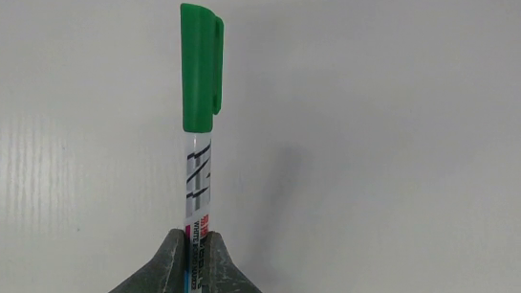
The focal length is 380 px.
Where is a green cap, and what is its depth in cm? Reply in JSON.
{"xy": [201, 26], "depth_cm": 11.3}
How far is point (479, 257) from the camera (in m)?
0.221
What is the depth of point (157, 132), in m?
0.221
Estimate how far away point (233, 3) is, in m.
0.238
